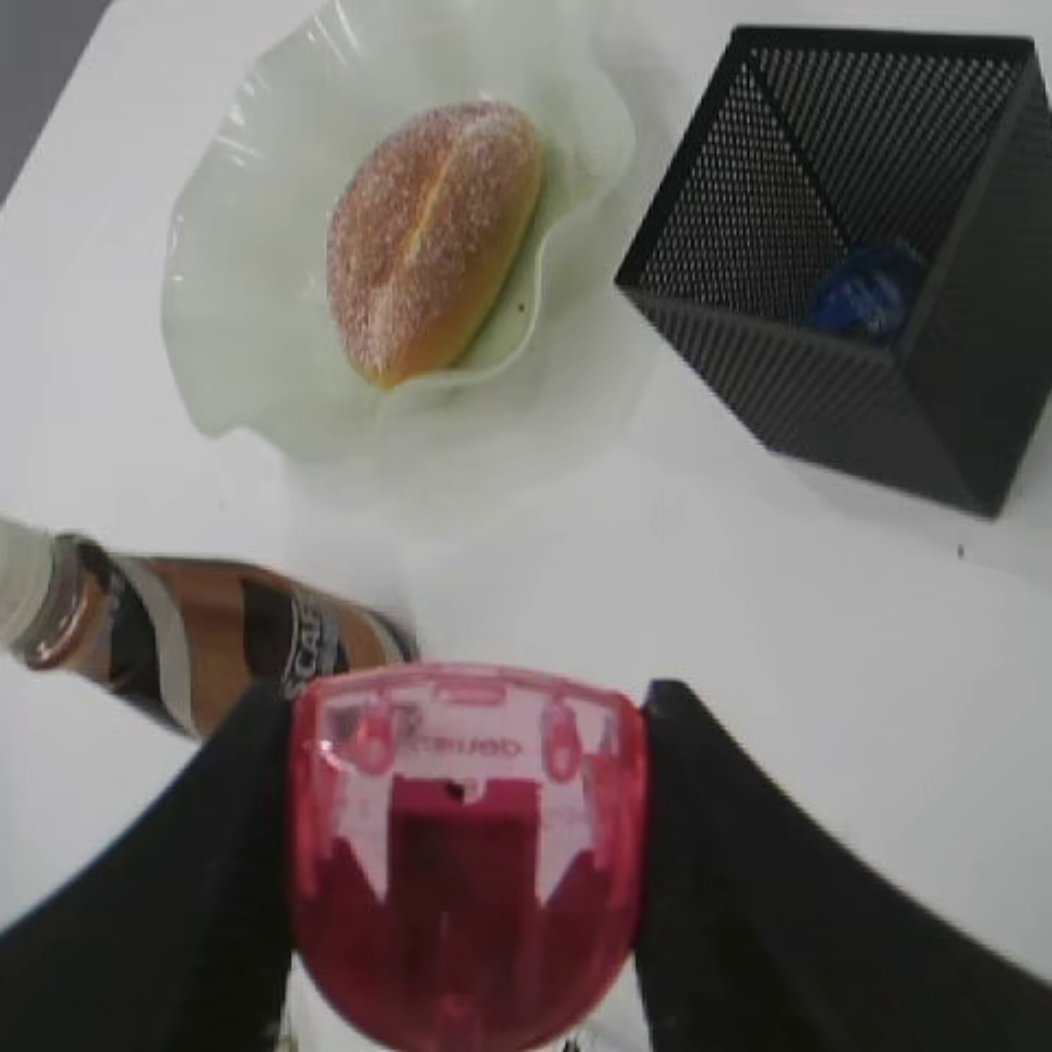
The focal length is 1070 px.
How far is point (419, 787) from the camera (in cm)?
9.8
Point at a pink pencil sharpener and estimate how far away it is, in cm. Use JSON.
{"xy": [465, 844], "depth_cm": 9.9}
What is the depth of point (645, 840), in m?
0.10
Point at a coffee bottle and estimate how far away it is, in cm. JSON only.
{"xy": [178, 625], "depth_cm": 31.2}
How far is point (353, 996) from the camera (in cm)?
10.1
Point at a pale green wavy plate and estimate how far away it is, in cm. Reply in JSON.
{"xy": [259, 310], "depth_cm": 46.9}
